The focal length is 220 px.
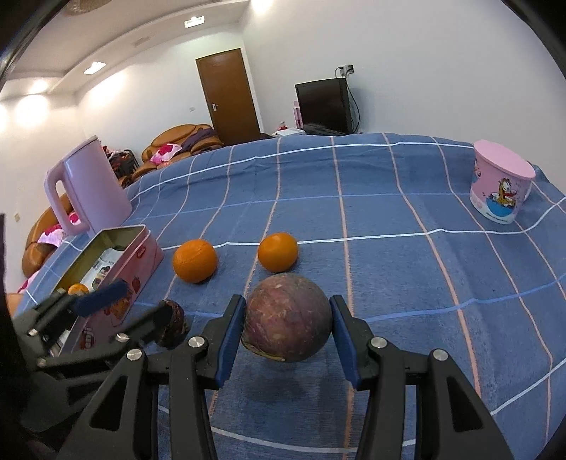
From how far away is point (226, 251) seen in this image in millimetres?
233

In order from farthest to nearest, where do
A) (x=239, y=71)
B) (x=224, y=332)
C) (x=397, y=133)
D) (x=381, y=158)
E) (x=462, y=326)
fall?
(x=239, y=71) > (x=397, y=133) > (x=381, y=158) > (x=462, y=326) > (x=224, y=332)

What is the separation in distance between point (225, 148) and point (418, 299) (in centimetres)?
38.6

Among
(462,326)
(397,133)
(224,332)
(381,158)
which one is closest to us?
(224,332)

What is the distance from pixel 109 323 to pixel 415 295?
288mm

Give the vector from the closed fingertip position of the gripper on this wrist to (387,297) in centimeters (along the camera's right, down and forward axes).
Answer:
(7.8, 0.5, 2.2)

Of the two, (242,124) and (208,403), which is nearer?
(208,403)

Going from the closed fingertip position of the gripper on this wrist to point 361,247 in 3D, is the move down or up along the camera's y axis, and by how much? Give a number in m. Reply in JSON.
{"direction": "up", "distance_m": 0.033}

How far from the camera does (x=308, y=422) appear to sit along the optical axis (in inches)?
3.76

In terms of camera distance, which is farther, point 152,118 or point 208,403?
point 152,118

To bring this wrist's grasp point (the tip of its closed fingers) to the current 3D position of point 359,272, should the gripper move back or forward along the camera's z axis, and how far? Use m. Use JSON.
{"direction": "forward", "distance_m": 0.048}

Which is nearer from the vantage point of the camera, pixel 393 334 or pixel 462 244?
pixel 393 334

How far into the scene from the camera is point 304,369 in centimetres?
12.4

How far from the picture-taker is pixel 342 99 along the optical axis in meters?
1.21

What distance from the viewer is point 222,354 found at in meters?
0.07

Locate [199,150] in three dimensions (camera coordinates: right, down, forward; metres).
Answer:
(-1.269, -1.380, 2.826)

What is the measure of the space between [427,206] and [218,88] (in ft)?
14.31

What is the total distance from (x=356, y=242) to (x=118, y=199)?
48.9 centimetres

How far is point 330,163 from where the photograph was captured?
0.30m

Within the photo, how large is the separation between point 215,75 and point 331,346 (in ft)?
14.80

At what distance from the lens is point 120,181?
260.5 cm

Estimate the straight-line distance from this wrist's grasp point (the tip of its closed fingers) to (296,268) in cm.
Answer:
7.0

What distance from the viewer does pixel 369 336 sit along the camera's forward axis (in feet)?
0.26

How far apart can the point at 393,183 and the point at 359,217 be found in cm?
9.9

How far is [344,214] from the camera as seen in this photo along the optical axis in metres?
0.25

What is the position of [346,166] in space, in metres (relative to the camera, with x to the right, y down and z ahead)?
(0.089, -0.114, 0.296)

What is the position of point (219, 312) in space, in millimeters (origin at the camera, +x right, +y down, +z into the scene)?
(-55, 58, 171)
